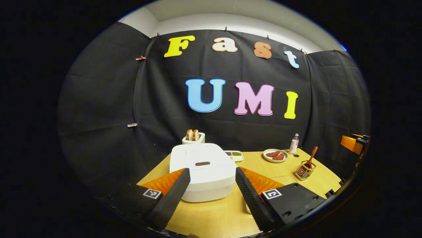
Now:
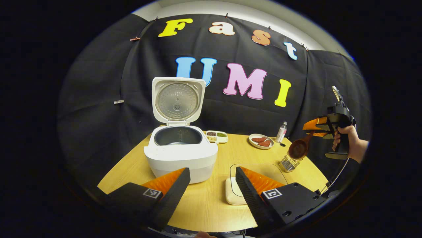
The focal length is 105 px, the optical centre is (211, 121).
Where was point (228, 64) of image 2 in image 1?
[237, 84]
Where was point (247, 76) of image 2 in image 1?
[255, 94]
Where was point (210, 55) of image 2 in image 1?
[217, 76]
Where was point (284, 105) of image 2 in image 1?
[293, 117]
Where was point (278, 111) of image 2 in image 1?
[288, 124]
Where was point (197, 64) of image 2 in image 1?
[207, 86]
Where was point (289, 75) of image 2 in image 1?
[295, 85]
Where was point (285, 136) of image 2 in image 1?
[298, 147]
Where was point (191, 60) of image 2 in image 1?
[200, 82]
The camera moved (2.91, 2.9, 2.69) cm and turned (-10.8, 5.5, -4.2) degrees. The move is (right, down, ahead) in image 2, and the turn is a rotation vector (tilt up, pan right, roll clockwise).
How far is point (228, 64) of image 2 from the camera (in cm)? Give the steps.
Same point in image 1: (237, 84)
Lens distortion: too large to triangulate
Depth ≈ 74.0 cm
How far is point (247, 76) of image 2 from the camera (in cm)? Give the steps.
Same point in image 1: (255, 94)
Lens distortion: too large to triangulate
Depth ≈ 77.5 cm
